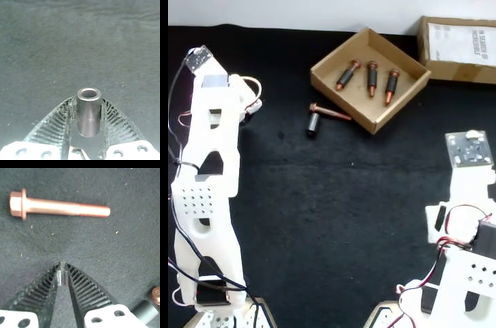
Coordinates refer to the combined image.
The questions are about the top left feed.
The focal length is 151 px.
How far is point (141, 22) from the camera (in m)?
0.242
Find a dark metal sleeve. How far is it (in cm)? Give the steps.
Location: (89, 111)
Edge pixels: (89, 87), (89, 137)
Apparent span = 137 - 87 = 50 px
True span ≈ 4.2 cm
Distance = focal length * true span / apparent span = 151 * 4.2 / 50 = 12.7 cm
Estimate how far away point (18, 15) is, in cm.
22.2
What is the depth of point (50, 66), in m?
0.232
